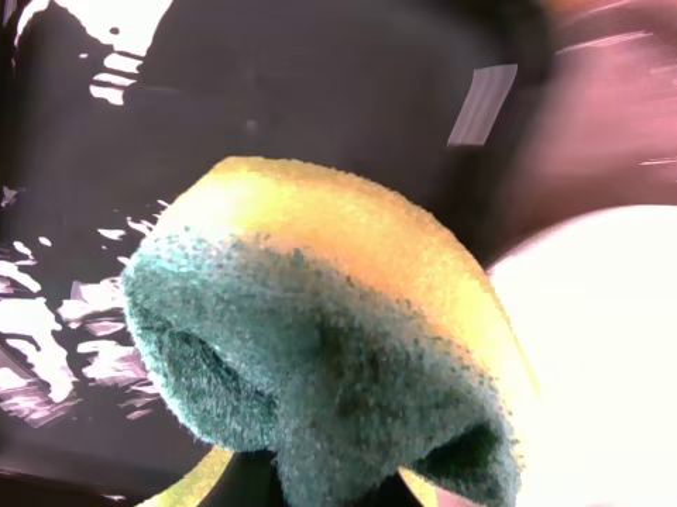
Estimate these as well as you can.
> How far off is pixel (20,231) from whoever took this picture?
6.7 inches
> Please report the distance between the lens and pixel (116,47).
6.1 inches
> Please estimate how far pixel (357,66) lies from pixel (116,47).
3.4 inches
